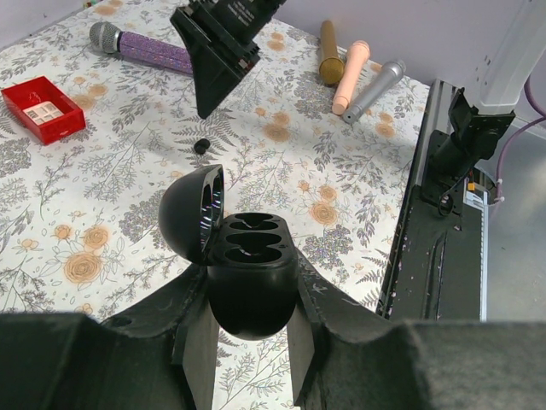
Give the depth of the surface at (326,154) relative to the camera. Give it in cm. About 62.3 centimeters.
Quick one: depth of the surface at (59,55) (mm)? About 616 millimeters.
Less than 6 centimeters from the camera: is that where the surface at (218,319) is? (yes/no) No.
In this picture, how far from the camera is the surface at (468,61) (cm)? About 82.7 centimeters.
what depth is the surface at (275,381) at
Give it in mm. About 386 millimeters.
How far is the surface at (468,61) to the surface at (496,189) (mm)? About 333 millimeters.
